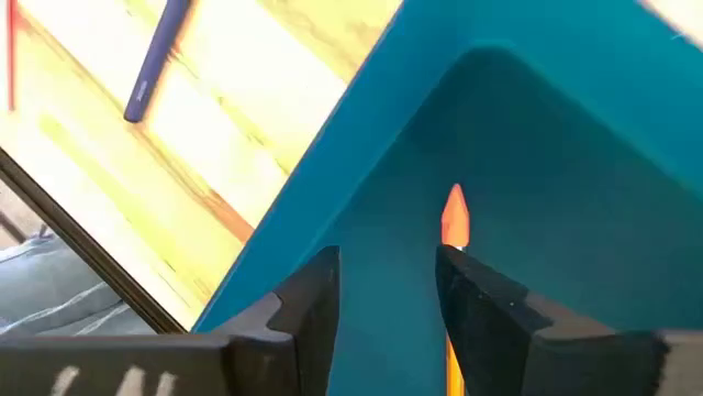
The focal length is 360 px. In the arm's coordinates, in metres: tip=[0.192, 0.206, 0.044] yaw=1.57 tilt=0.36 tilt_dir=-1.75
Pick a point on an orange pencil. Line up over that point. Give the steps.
Orange pencil: at (455, 215)
Spot straight below the gripper: (423, 210)
Offset right in the picture ≈ 0.013 m
Offset up in the picture ≈ 0.000 m
Picture right, in the arm's axes = (cos(yaw), sin(yaw)) = (cos(1.57), sin(1.57)) = (0.001, 1.000)
Picture up, in the arm's axes = (-sin(yaw), cos(yaw)) = (-1.000, 0.001)
Move = offset right × picture right + offset up × picture up = 0.013 × (0.001, 1.000) + 0.000 × (-1.000, 0.001) = (0.000, 0.013) m
Goal = tip + move = (0.192, 0.206) + (0.000, 0.013) = (0.192, 0.219) m
Length of the move = √(0.000² + 0.013²) = 0.013 m
Lined up before moving (within 0.02 m)? 0.013 < 0.02, so yes
